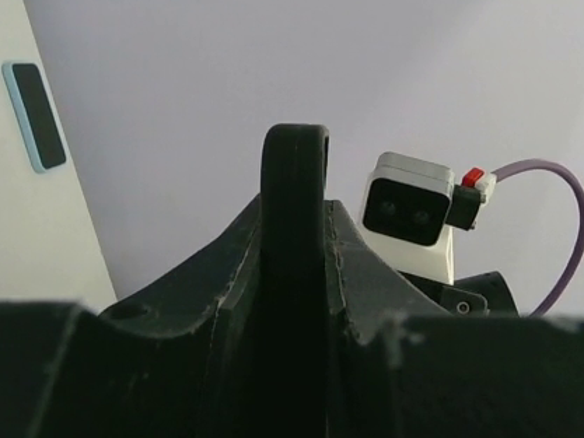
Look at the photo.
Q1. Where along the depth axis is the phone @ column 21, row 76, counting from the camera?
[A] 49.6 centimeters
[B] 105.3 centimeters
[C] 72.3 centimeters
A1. [C]

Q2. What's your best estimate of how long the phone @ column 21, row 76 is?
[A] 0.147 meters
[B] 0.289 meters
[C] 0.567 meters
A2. [A]

